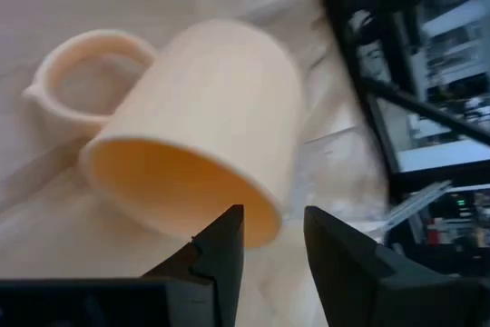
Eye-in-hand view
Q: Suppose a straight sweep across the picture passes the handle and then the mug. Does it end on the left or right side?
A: right
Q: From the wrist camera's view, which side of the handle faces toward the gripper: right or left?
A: right
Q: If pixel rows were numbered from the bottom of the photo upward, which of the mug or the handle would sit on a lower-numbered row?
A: the mug
